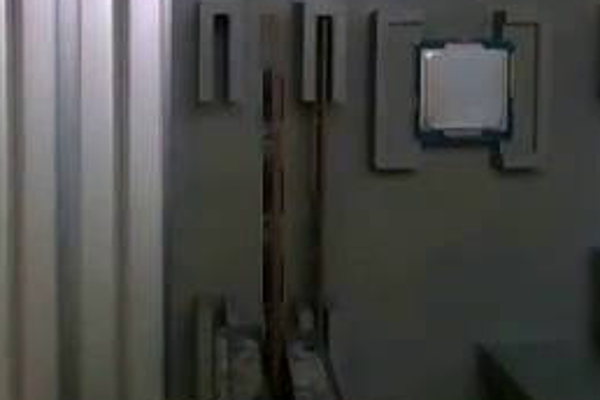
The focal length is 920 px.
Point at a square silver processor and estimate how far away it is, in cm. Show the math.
Location: (463, 73)
Edges: (465, 43), (465, 136)
Span in the image = 136 - 43 = 93 px
Actual span ≈ 3.3 cm
Depth = focal length * actual span / span in the image = 920 * 3.3 / 93 = 32.6 cm
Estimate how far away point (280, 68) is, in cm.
33.3
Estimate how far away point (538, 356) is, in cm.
33.3
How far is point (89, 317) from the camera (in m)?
0.348
